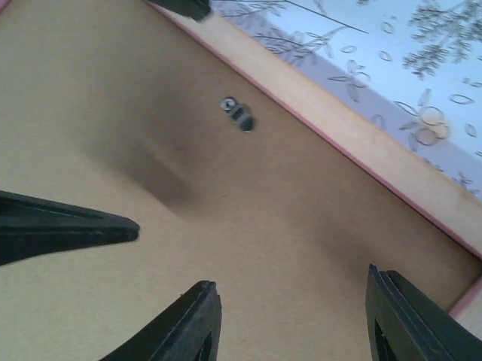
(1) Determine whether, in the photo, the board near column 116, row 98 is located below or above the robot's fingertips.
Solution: Above.
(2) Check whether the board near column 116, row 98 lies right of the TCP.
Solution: Nope.
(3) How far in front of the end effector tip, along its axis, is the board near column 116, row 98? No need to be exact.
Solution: About 4in.
